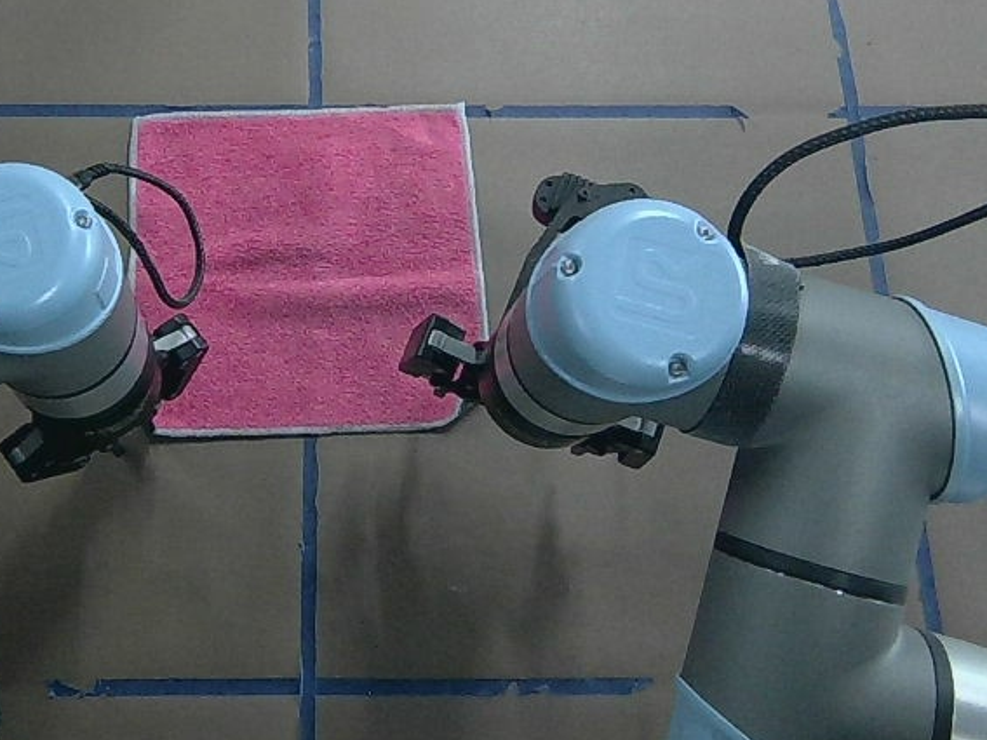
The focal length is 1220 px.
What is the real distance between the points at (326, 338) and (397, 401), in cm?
6.5
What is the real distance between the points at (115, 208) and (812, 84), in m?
0.520
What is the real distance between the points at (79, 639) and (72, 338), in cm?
33.1
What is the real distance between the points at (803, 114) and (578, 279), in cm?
52.3
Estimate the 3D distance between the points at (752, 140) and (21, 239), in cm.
60.3
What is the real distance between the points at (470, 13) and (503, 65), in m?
0.052
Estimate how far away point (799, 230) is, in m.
0.865
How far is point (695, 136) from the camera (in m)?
0.893
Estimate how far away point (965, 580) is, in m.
0.786
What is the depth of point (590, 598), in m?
0.779
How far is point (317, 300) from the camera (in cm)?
83.8
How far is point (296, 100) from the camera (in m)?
0.899
